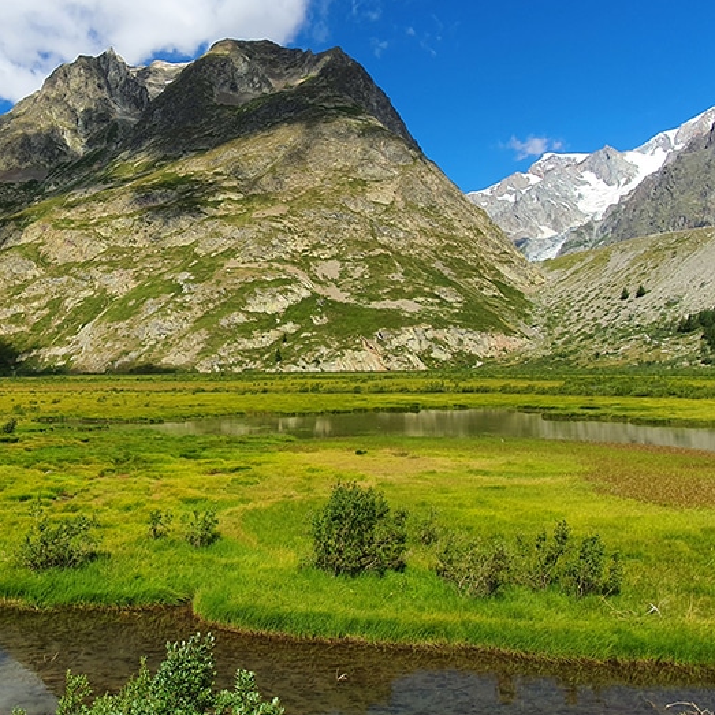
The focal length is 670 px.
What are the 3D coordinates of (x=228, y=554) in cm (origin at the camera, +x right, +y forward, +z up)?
(-651, 3304, -969)

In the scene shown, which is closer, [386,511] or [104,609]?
[104,609]

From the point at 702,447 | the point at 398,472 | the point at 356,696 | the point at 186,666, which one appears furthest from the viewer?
the point at 702,447

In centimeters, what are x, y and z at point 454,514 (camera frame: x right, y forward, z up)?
(527, 4080, -916)

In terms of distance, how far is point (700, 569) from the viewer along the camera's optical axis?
3200 centimetres

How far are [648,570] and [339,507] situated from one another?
13579mm

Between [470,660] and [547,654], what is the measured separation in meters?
2.70

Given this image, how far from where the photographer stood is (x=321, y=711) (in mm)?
20382

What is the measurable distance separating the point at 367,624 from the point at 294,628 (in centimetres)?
272

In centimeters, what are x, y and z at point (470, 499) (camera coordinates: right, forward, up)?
(690, 4532, -918)

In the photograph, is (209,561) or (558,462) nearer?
(209,561)

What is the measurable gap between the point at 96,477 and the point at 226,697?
43.7 metres

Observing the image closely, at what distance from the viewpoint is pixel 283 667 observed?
75.9ft

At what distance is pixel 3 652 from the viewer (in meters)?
23.2

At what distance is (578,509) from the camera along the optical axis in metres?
42.8

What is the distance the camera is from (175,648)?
47.4 ft

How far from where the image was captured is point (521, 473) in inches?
2210

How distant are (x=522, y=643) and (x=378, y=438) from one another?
2173 inches

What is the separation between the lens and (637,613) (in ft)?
89.8

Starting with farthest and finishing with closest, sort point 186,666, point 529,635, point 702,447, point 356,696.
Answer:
1. point 702,447
2. point 529,635
3. point 356,696
4. point 186,666

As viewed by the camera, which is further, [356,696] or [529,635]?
[529,635]

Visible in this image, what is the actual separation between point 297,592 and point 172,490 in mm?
22046

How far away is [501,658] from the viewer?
24930mm
